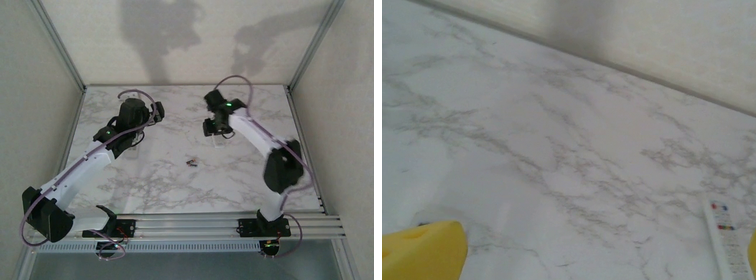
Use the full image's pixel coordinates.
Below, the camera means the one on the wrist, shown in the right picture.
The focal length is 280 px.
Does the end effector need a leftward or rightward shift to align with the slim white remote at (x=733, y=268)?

right

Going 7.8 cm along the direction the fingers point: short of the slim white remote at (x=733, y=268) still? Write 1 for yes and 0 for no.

1

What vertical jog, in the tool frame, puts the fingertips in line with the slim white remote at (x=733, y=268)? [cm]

26.4 down

